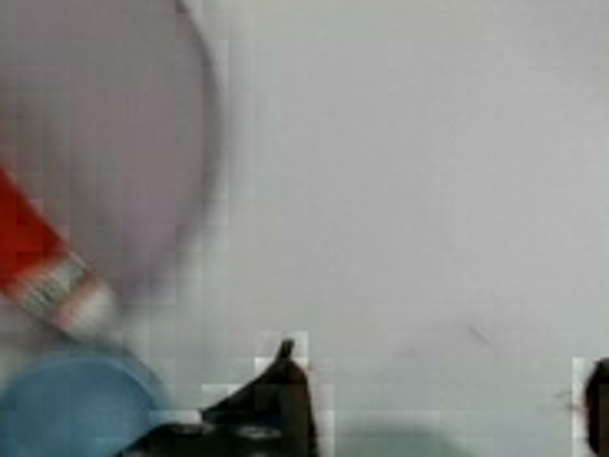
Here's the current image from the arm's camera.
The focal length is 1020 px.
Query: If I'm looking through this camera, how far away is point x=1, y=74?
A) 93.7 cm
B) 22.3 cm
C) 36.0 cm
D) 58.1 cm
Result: D
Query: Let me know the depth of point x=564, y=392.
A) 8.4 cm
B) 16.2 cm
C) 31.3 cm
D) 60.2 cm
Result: D
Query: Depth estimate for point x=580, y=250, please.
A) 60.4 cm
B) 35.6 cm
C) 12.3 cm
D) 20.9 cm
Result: A
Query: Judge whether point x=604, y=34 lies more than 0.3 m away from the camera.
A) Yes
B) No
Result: A
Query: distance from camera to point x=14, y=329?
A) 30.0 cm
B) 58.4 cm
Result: B
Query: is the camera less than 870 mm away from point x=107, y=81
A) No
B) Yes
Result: B
